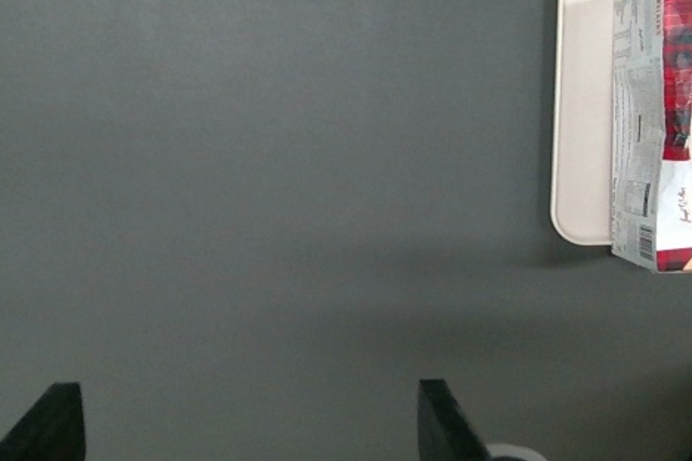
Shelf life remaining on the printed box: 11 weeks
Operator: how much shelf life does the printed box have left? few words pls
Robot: 11 weeks
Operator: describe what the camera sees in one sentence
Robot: A mostly bare dark grey surface with a red and white printed box on a cream tray at the upper right, two dark gripper fingers at the bottom edge, and part of a white curved object near the right finger.
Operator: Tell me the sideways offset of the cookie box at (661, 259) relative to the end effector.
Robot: Right: 0.323 m.
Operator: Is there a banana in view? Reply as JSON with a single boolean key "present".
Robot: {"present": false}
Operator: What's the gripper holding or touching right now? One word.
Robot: Nothing
